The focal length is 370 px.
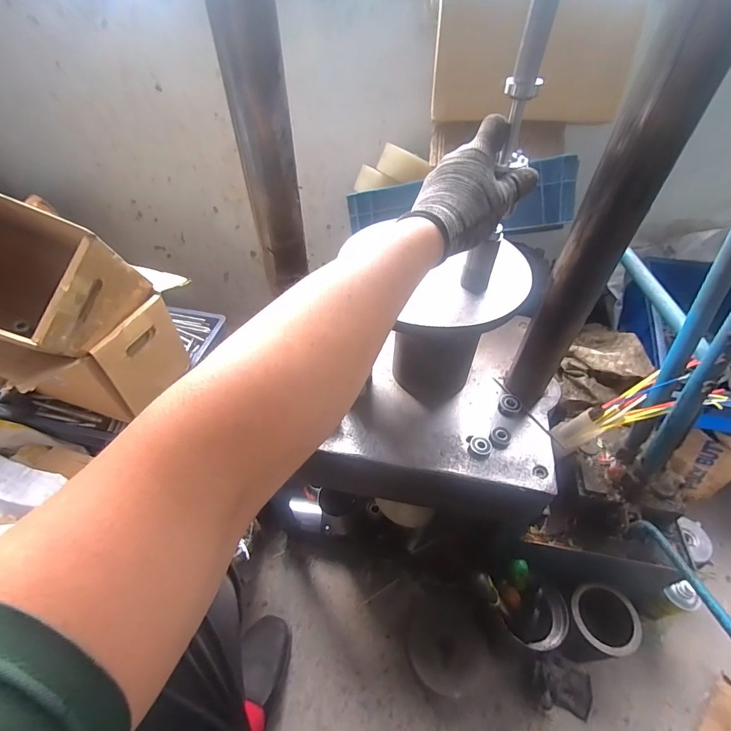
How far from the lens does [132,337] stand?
0.69 meters

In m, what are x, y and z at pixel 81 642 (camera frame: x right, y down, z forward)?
(-0.105, 0.102, 0.138)

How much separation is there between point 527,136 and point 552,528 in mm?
717

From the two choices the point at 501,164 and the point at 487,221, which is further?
the point at 501,164

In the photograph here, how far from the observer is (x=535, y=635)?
25.49 inches

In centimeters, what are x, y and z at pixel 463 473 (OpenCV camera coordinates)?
(13.8, 15.4, 53.1)

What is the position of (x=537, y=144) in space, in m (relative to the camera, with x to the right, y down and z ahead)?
(0.317, -0.408, 0.691)

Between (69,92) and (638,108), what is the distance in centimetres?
123.5

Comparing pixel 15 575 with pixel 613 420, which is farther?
pixel 613 420

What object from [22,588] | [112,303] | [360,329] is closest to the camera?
[22,588]

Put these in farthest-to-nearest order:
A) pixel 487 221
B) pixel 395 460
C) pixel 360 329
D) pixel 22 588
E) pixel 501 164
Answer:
1. pixel 395 460
2. pixel 501 164
3. pixel 487 221
4. pixel 360 329
5. pixel 22 588

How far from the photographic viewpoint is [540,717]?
2.207ft

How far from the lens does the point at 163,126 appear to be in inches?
38.67

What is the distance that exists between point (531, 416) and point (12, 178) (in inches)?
60.94

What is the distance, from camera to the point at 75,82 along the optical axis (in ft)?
3.04

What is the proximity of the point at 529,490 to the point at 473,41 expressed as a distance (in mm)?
713

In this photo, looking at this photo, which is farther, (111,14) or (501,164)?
(111,14)

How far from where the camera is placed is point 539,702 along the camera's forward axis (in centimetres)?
67.2

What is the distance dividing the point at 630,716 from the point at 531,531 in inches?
16.03

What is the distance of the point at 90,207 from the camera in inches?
45.20

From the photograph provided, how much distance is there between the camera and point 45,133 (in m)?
1.01

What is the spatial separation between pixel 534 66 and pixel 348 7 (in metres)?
0.67

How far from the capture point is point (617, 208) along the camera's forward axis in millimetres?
391
